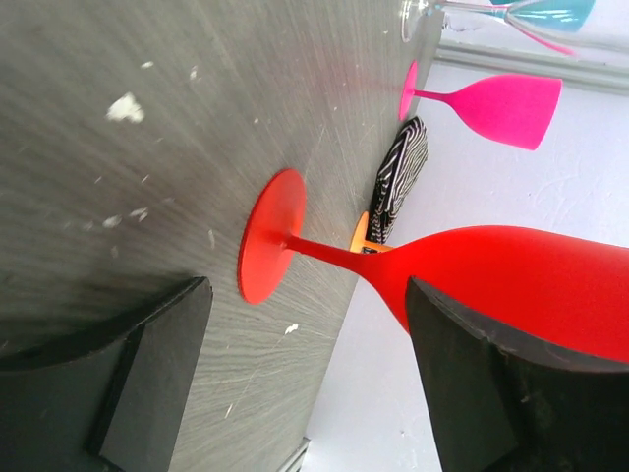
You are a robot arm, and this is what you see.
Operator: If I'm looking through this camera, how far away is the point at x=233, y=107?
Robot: 13.7 cm
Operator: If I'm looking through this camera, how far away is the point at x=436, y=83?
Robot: 71.8 cm
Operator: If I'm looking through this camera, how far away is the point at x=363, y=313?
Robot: 62.6 cm
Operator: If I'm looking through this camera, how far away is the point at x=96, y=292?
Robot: 10.1 cm
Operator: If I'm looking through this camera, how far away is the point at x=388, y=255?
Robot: 19.1 cm
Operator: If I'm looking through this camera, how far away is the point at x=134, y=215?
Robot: 10.6 cm
